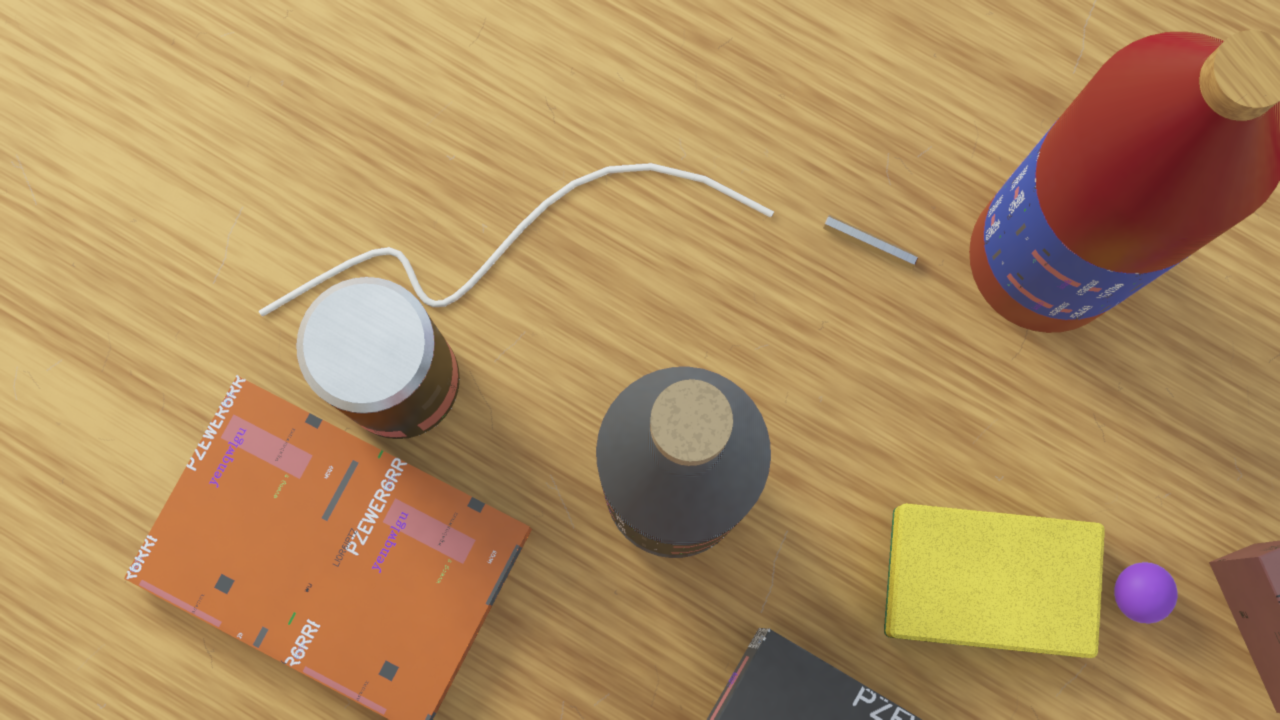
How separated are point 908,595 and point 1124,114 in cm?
30.1

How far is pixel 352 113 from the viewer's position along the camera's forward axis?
0.927 meters

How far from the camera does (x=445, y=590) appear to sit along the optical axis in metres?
0.862

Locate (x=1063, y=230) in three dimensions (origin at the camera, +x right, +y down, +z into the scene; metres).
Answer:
(0.193, -0.059, 0.744)

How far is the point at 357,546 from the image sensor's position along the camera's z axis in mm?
866

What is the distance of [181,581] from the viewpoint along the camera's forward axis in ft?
2.831

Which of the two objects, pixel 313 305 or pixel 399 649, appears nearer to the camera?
pixel 313 305

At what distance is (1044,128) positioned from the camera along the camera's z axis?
0.925 metres

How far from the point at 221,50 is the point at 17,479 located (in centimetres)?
26.5

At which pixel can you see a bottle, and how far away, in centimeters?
(1133, 178), 66.6 centimeters

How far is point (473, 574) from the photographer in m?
0.863

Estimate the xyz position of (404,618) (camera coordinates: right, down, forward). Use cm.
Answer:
(-12.4, 13.6, 86.0)

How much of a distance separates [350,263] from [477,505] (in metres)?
0.156

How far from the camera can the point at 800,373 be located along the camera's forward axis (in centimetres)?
90.3

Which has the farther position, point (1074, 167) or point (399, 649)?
point (399, 649)

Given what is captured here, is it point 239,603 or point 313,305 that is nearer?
point 313,305

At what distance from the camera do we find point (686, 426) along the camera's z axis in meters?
0.595

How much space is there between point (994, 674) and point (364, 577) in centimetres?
34.0
